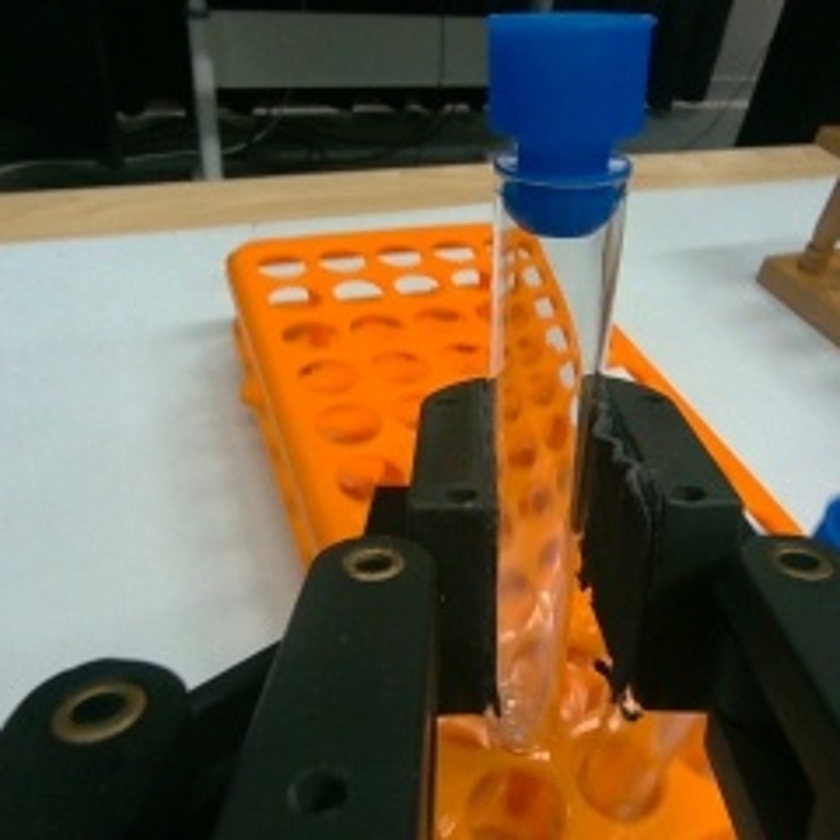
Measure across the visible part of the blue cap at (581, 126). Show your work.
Real size ≈ 1.2 cm
Opposite edges: (495, 126), (638, 126)
Size in the image = 638 - 495 = 143 px
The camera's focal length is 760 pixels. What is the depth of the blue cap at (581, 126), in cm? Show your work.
Depth = focal length * real size / size in the image = 760 * 1.2 / 143 = 6.4 cm
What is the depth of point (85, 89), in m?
1.462
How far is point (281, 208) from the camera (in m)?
0.453
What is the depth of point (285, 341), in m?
0.241
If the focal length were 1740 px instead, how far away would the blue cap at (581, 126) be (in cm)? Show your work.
Depth = focal length * real size / size in the image = 1740 * 1.2 / 143 = 14.6 cm
